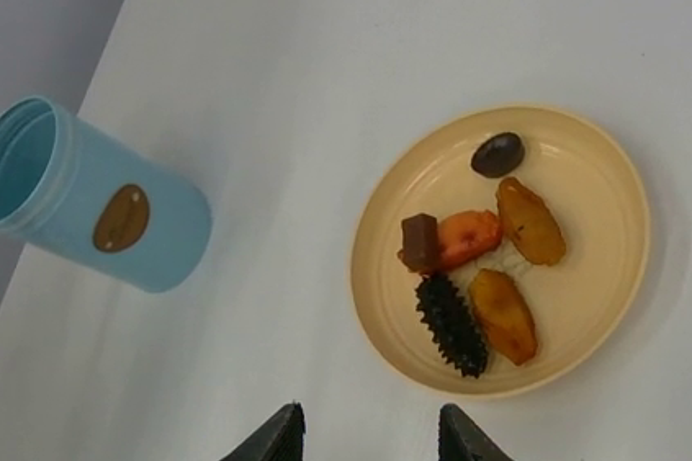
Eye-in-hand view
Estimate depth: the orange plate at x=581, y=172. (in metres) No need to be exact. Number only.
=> 0.41
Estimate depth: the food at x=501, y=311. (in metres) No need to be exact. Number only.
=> 0.40
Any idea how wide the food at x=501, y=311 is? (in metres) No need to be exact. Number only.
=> 0.03
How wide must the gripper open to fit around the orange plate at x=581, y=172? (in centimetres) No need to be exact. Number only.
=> 20
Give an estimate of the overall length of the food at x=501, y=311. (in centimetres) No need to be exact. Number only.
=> 6
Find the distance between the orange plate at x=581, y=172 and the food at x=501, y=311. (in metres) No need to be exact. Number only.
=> 0.11
